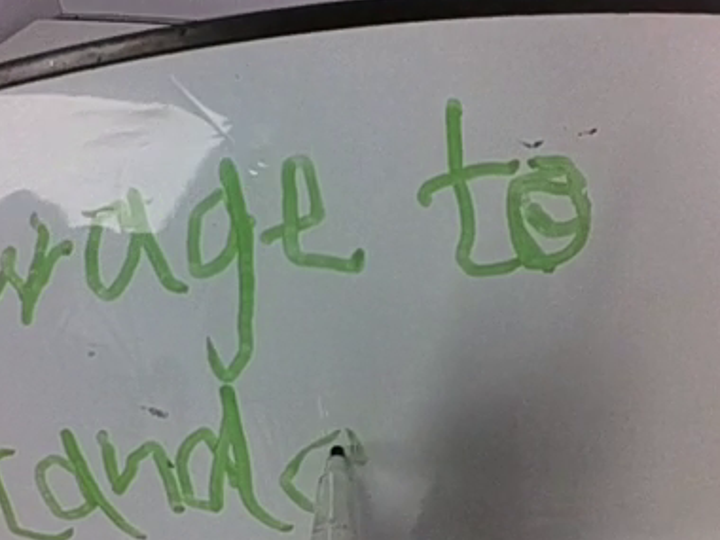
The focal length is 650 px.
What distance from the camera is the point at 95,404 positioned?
0.451 feet

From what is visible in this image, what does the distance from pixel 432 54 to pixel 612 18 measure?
4.0 centimetres

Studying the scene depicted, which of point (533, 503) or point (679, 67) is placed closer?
point (679, 67)

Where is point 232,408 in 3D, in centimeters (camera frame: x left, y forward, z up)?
(2.8, 13.9, -3.0)

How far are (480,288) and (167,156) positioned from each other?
70 mm

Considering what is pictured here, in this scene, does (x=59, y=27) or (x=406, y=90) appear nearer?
(x=406, y=90)

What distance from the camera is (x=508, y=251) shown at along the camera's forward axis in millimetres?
134

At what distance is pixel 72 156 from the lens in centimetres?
12.6

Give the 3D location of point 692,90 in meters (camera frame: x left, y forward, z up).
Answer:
(-0.073, 0.128, 0.040)

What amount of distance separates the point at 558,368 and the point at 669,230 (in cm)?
4.0

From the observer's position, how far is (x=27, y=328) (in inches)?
5.24

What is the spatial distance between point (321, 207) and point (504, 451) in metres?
0.070

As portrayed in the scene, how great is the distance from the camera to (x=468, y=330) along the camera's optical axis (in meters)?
0.137

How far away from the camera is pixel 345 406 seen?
0.140 meters

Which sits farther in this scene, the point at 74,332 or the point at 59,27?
the point at 59,27

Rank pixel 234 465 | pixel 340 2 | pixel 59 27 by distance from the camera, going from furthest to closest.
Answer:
pixel 59 27, pixel 234 465, pixel 340 2

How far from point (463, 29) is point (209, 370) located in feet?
0.291

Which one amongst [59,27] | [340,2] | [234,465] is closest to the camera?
[340,2]

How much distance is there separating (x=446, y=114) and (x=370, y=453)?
75 millimetres

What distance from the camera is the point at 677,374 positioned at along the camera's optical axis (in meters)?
0.142

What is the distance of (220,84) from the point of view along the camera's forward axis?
0.124 m

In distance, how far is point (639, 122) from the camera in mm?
129

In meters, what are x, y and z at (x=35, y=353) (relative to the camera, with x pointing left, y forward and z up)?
(0.073, 0.134, -0.019)
